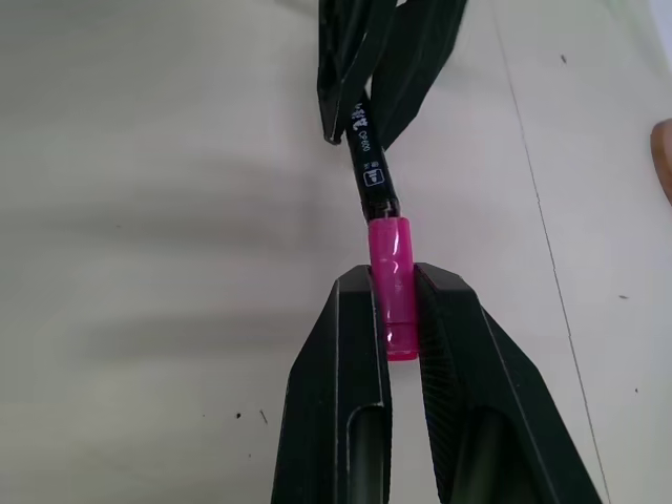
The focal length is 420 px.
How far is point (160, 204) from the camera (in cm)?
15.4
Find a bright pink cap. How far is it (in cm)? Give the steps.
Location: (391, 251)
Edge pixels: (387, 219), (401, 359)
Apparent size = √((401 - 387)² + (359 - 219)²) = 141 px
Real size ≈ 3.3 cm
Depth = focal length × real size / apparent size = 420 × 3.3 / 141 = 9.8 cm
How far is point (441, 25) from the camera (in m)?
0.11
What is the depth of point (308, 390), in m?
0.06
